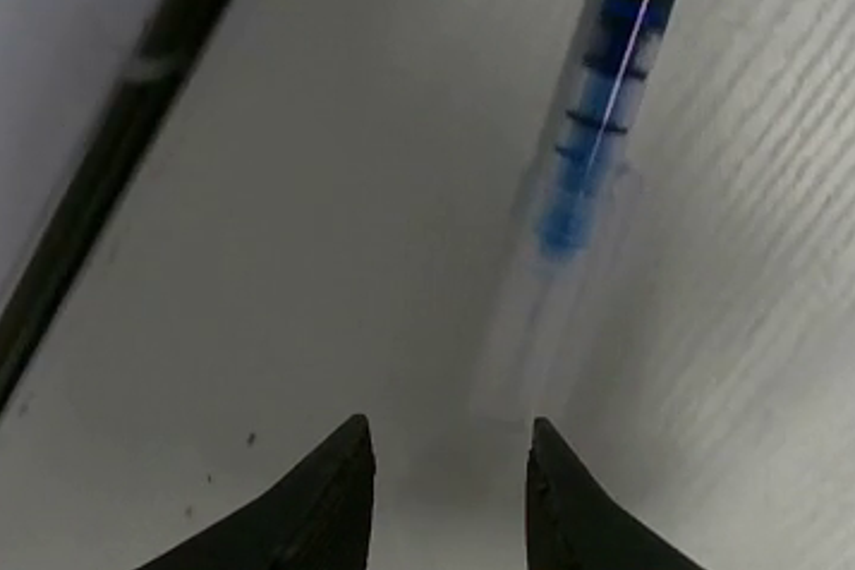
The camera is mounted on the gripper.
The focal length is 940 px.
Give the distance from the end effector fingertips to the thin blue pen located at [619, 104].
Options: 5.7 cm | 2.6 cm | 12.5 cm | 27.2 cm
5.7 cm

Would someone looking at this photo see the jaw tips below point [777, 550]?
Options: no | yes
no

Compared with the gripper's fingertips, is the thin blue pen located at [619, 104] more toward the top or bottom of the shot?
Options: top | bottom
top

